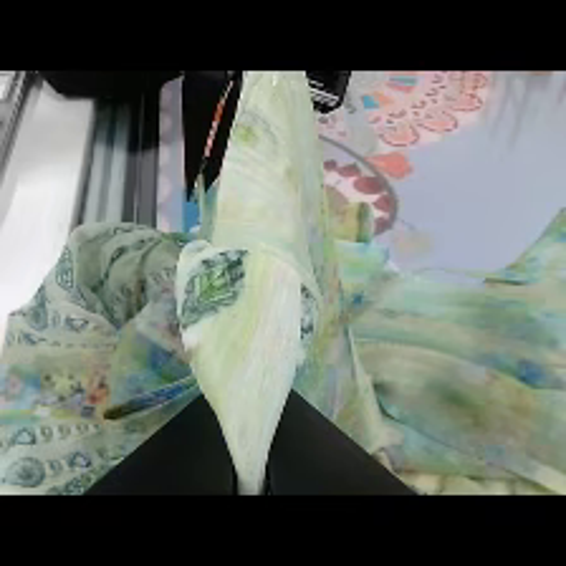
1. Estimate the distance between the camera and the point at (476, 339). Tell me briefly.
The point at (476, 339) is at a depth of 372 millimetres.
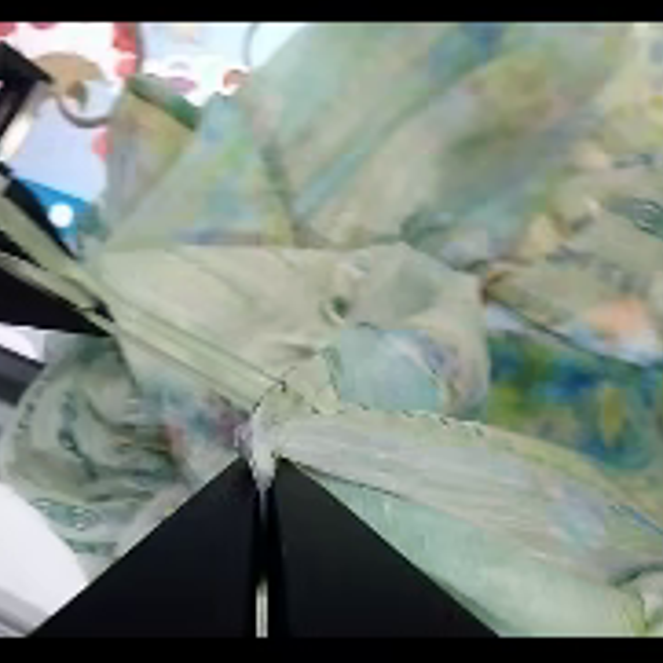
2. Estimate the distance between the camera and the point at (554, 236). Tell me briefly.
The point at (554, 236) is at a depth of 398 millimetres.
